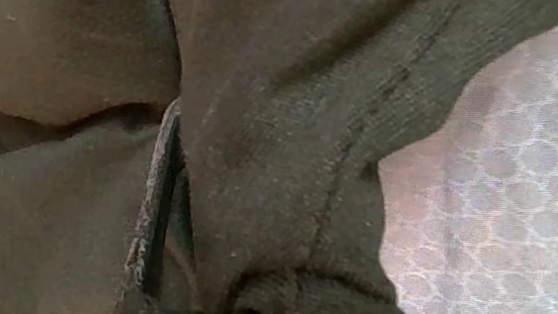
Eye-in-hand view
**Question:** Along the viewing direction, how far away is the surface at (543, 112)?
(A) 30.4 cm (B) 14.0 cm
**Answer:** B

**Question:** Of the two, the surface at (15, 215) and the surface at (168, 48), which one is farther back?
(A) the surface at (15, 215) (B) the surface at (168, 48)
**Answer:** A

**Question:** How far into the scene is the surface at (107, 152), counting from the camera?
(A) 7.3 cm (B) 13.3 cm
**Answer:** B

